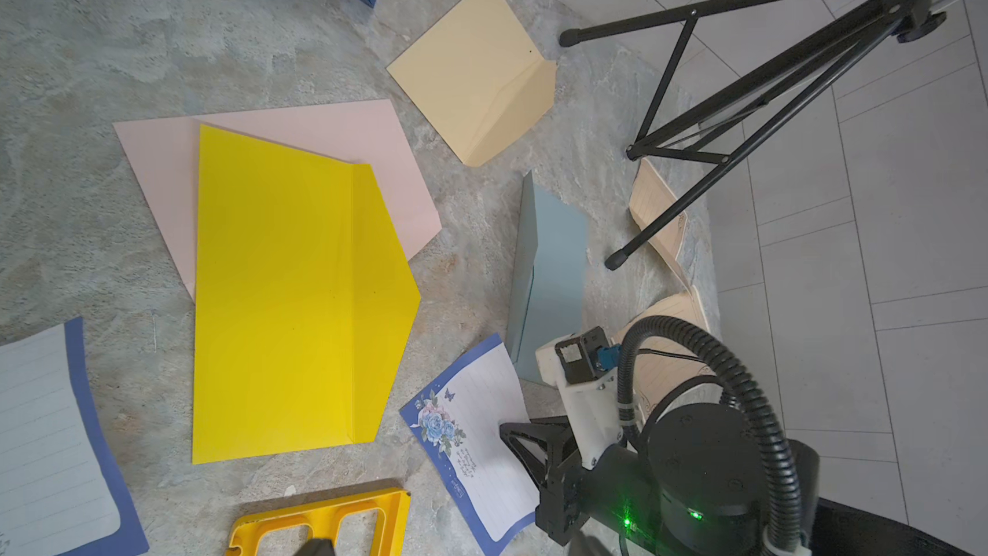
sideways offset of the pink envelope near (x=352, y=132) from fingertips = 91 millimetres left
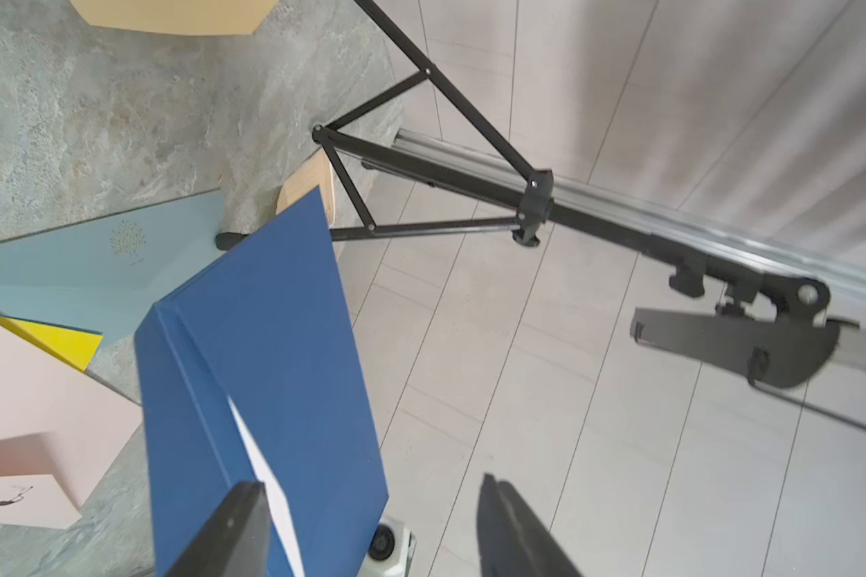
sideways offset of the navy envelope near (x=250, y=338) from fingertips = 51 millimetres left
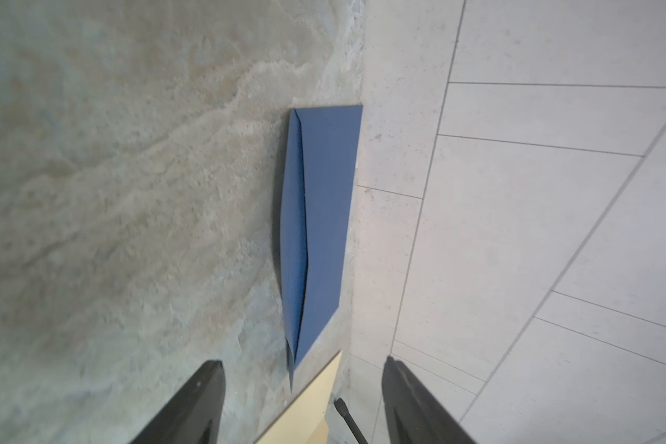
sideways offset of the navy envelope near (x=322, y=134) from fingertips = 12 millimetres right
